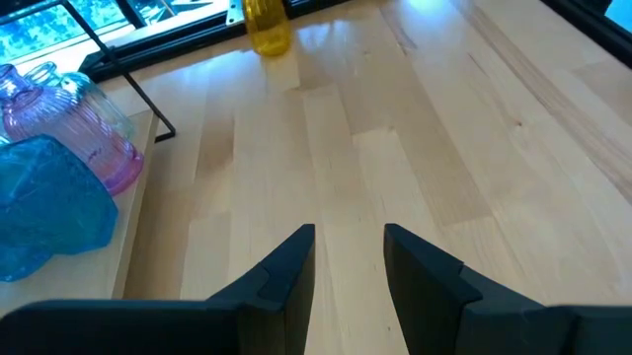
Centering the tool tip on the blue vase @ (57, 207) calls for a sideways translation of 8 in left.
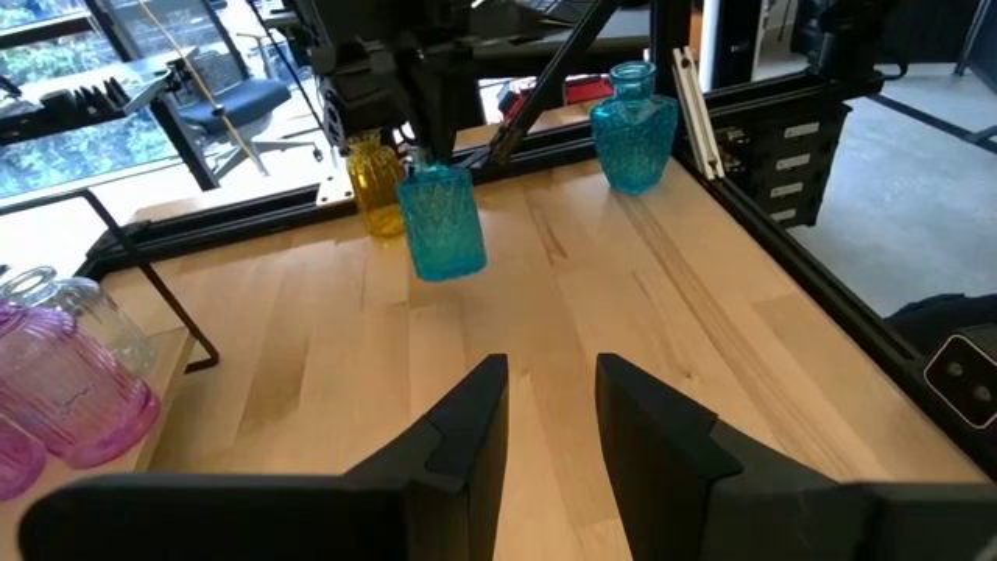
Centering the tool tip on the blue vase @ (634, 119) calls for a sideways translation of 5 in right.
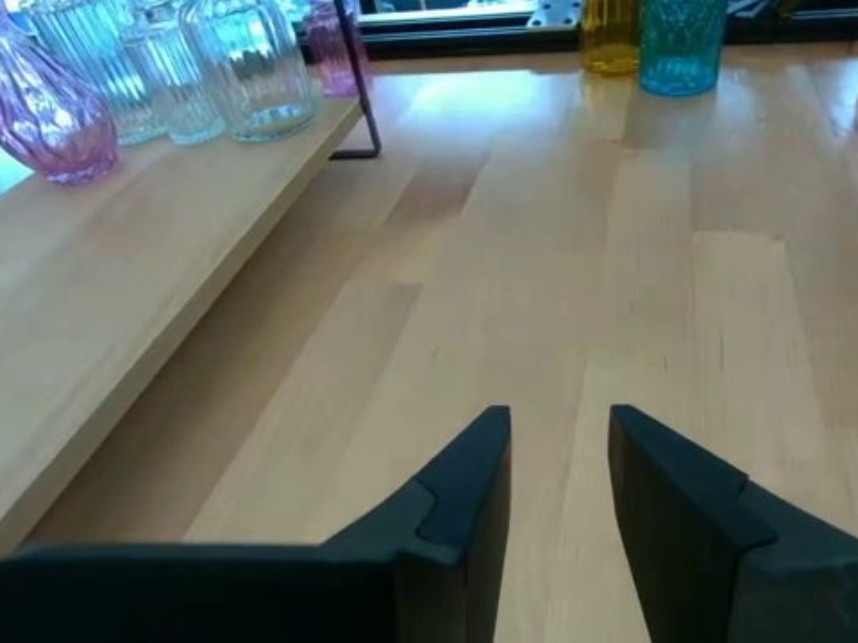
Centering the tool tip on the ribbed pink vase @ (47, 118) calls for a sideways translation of 11 in left.
